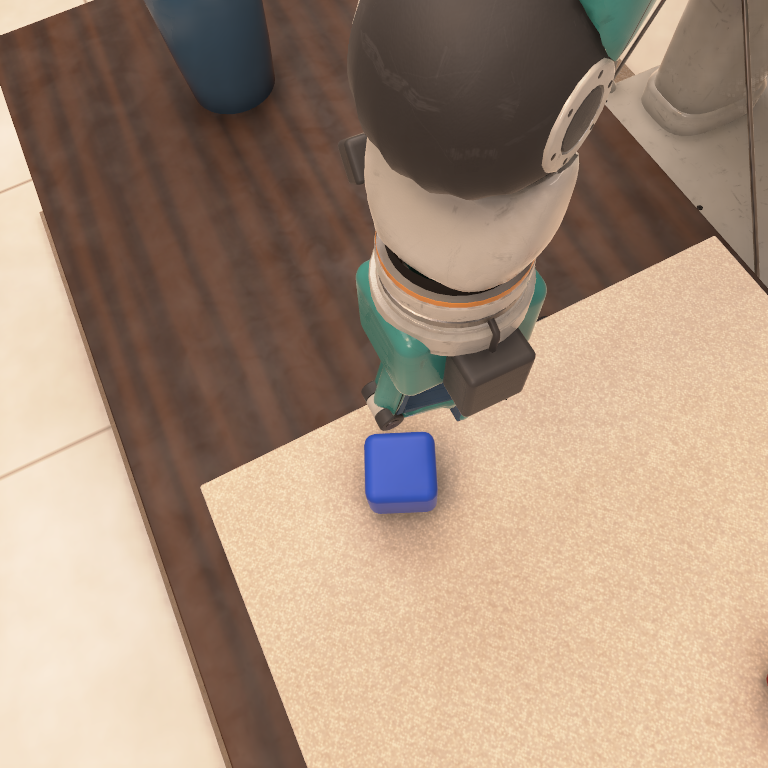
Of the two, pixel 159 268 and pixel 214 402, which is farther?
pixel 159 268

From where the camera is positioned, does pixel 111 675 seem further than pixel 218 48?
Yes

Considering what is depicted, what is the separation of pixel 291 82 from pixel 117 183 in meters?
0.238

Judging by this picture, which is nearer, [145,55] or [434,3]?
[434,3]

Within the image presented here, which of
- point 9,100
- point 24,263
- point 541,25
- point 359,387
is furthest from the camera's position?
point 24,263

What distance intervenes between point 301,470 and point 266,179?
0.370 m

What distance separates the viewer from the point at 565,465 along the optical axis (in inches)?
18.49

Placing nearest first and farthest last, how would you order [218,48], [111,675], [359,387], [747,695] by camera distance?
[747,695], [359,387], [218,48], [111,675]

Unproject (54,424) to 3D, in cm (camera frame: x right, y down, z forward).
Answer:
(-56.3, 6.9, 106.7)

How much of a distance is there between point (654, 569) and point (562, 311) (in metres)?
0.211

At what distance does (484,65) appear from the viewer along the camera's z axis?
0.469 ft

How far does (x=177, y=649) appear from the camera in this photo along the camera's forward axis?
916 millimetres

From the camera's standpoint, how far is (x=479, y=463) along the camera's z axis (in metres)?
0.474

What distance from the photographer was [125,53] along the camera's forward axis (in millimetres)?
788

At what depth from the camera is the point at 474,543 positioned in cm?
45.2

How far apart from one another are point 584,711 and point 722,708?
0.288 ft

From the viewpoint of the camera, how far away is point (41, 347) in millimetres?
1128

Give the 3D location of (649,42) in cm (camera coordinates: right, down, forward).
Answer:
(56.3, -72.4, 132.4)

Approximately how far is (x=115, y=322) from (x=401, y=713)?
1.502 ft

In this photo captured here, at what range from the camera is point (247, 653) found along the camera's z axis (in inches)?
19.97

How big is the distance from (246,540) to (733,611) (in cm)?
34.3

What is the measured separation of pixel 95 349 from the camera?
62.5 centimetres

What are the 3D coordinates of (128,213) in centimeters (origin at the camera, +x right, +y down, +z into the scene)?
(-28.2, -18.8, 68.9)
